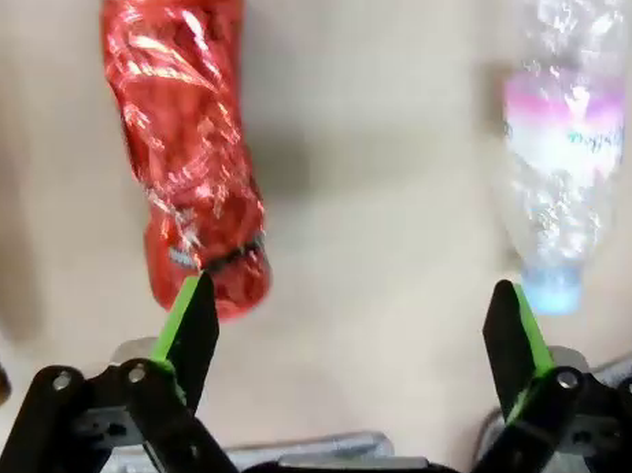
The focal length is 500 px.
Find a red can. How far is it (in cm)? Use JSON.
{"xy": [173, 30], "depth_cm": 14.2}
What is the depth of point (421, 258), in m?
0.25
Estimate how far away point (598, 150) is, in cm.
18.4
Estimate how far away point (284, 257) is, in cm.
23.5
